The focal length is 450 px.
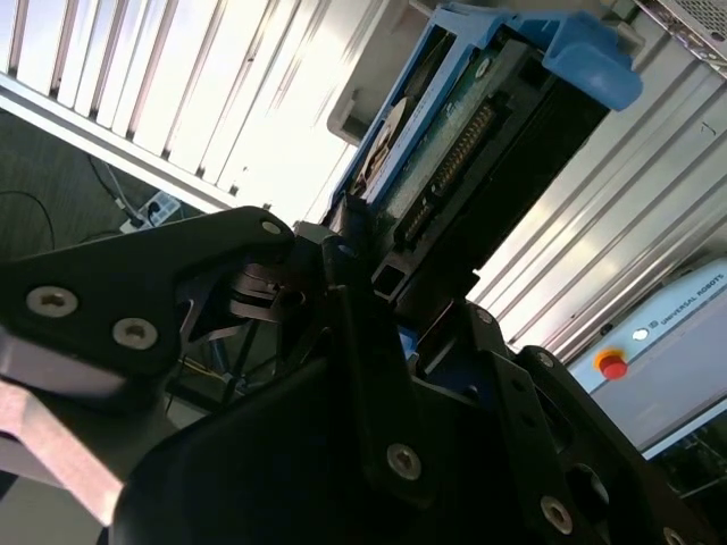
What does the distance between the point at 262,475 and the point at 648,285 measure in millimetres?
596

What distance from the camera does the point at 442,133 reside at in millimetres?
127

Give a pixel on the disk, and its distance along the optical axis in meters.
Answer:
(454, 149), 0.112 meters

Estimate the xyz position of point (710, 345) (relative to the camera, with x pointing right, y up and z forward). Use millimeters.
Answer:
(425, -93, 542)

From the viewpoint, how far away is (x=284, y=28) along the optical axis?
0.413m

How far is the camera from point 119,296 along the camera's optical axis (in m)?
0.075

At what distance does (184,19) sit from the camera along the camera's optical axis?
41.2cm

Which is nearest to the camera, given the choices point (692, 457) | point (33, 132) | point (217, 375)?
point (33, 132)

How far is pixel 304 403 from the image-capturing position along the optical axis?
0.254 feet

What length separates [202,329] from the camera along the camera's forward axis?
0.345ft

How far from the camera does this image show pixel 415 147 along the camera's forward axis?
0.489ft

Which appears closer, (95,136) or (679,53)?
(679,53)

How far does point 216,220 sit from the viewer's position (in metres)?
0.106

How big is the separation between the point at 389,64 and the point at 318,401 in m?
0.400

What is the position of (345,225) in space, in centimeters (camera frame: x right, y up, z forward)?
(-0.5, 1.4, 14.6)

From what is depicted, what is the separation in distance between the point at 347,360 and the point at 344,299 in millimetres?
18

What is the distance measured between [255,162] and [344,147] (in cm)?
9.9

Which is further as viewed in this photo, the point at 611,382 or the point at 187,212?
the point at 187,212
